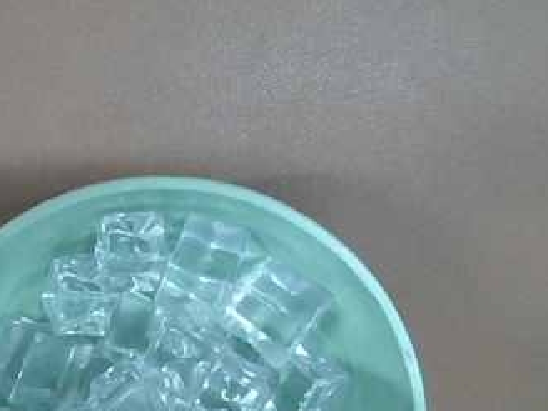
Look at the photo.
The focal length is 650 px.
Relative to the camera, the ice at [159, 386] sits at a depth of 0.181 m.
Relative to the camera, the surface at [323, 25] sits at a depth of 0.205 m.
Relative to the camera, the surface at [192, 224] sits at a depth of 0.175 m.
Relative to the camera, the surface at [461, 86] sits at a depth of 0.213 m.
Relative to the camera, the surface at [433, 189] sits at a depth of 0.215 m.
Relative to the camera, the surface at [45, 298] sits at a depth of 0.175 m.
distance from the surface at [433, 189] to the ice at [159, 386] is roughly 0.106 m
